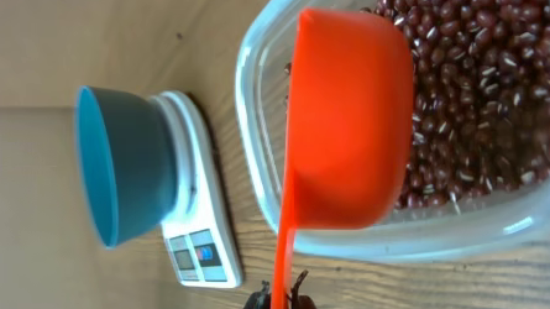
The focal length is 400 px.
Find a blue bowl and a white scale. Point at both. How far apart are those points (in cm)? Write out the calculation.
Blue bowl: pixel (125, 145), depth: about 35.1 cm
White scale: pixel (197, 225), depth: about 41.7 cm
Gap in the image plane: about 9.3 cm
Depth gap = 41.7 - 35.1 = 6.6 cm
Total distance = sqrt(gap in the image plane^2 + depth gap^2) = sqrt(9.3^2 + 6.6^2) = 11.4 cm
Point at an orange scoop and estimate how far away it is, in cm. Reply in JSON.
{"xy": [356, 198], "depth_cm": 9.4}
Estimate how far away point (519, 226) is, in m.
0.107
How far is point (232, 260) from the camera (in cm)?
38.7
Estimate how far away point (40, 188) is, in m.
1.046
